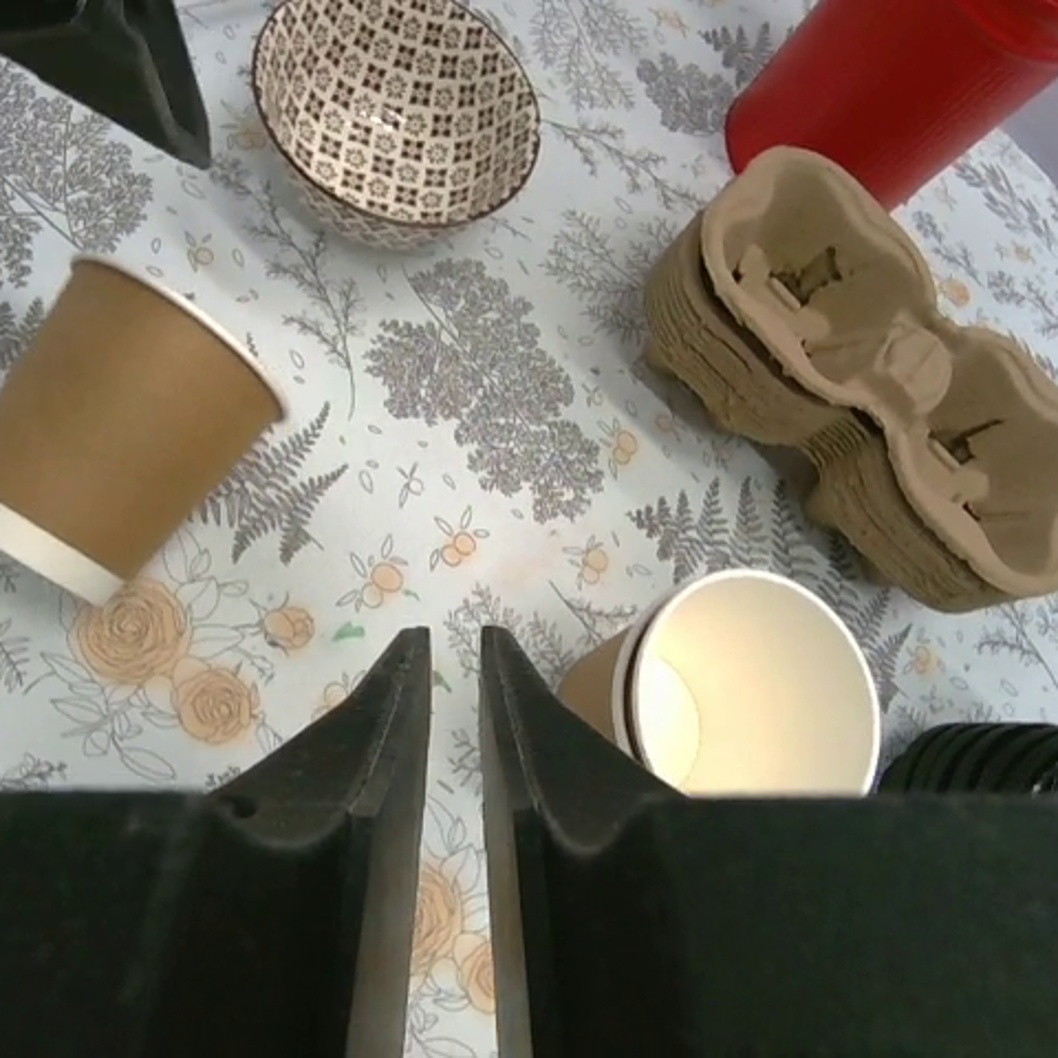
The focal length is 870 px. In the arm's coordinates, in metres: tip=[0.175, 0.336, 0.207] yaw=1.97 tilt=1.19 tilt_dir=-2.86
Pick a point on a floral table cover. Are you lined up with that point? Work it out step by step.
Floral table cover: pixel (483, 463)
Where the gripper would land if lowered straight down: (316, 736)
Error right in the image: about 0.066 m
Error up in the image: about 0.116 m
Image right, in the arm's axes = (cos(yaw), sin(yaw)) = (cos(1.97), sin(1.97)) = (-0.389, 0.921)
Image up, in the arm's axes = (-sin(yaw), cos(yaw)) = (-0.921, -0.389)
Move = error right * image right + error up * image up = 0.066 * (-0.389, 0.921) + 0.116 * (-0.921, -0.389) = (-0.133, 0.016) m
Goal = tip + move = (0.175, 0.336) + (-0.133, 0.016) = (0.042, 0.352) m
Length of the move = sqrt((-0.133)^2 + 0.016^2) = 0.134 m
Lined up (within 0.02 m)? 0.134 >= 0.02, so no
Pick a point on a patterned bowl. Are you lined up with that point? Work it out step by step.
Patterned bowl: pixel (400, 109)
Where the gripper would land if lowered straight down: (316, 736)
Error right in the image: about 0.021 m
Error up in the image: about 0.276 m
Image right, in the arm's axes = (cos(yaw), sin(yaw)) = (cos(1.97), sin(1.97)) = (-0.389, 0.921)
Image up, in the arm's axes = (-sin(yaw), cos(yaw)) = (-0.921, -0.389)
Move = error right * image right + error up * image up = 0.021 * (-0.389, 0.921) + 0.276 * (-0.921, -0.389) = (-0.262, -0.088) m
Goal = tip + move = (0.175, 0.336) + (-0.262, -0.088) = (-0.087, 0.248) m
Length of the move = sqrt((-0.262)^2 + (-0.088)^2) = 0.276 m
Lined up (within 0.02 m)? 0.276 >= 0.02, so no
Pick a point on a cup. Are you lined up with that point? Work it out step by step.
Cup: pixel (131, 406)
Where the gripper would land if lowered straight down: (316, 736)
Error right in the image: about -0.070 m
Error up in the image: about 0.087 m
Image right, in the arm's axes = (cos(yaw), sin(yaw)) = (cos(1.97), sin(1.97)) = (-0.389, 0.921)
Image up, in the arm's axes = (-sin(yaw), cos(yaw)) = (-0.921, -0.389)
Move = error right * image right + error up * image up = -0.070 * (-0.389, 0.921) + 0.087 * (-0.921, -0.389) = (-0.053, -0.098) m
Goal = tip + move = (0.175, 0.336) + (-0.053, -0.098) = (0.122, 0.238) m
Length of the move = sqrt((-0.053)^2 + (-0.098)^2) = 0.111 m
Lined up (within 0.02 m)? 0.111 >= 0.02, so no
